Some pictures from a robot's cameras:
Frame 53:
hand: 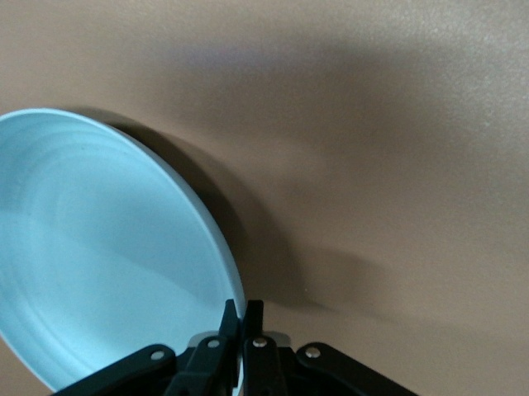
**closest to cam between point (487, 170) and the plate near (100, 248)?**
point (487, 170)

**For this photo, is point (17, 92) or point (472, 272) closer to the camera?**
point (472, 272)

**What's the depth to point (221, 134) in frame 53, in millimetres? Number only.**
145

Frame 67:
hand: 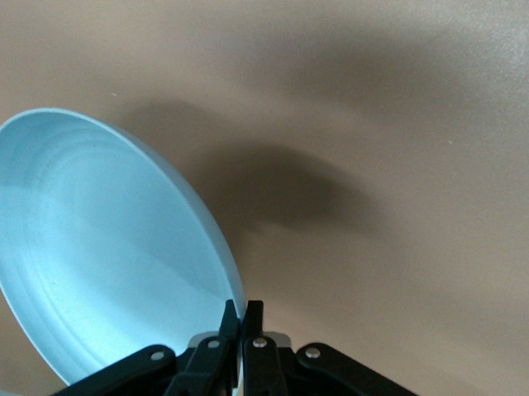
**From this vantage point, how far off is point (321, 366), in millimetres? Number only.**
101

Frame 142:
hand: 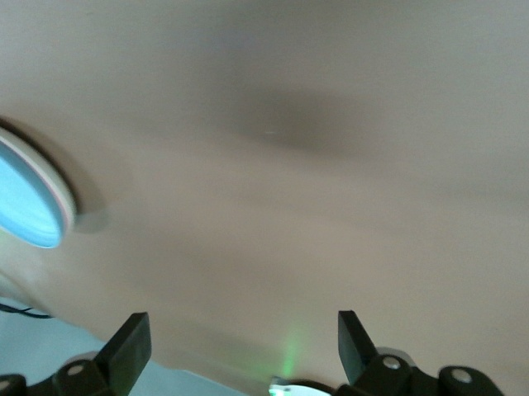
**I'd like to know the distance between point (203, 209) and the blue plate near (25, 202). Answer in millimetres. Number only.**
267

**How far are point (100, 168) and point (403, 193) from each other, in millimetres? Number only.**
348

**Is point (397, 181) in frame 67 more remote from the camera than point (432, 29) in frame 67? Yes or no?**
Yes.

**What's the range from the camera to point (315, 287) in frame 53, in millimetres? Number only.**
157

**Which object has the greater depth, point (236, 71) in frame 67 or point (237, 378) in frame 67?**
point (236, 71) in frame 67

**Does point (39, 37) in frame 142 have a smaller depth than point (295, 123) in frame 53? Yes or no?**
No.

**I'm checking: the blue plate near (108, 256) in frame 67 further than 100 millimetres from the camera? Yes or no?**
Yes.

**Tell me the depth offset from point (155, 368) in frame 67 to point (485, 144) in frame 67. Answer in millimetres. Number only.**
66

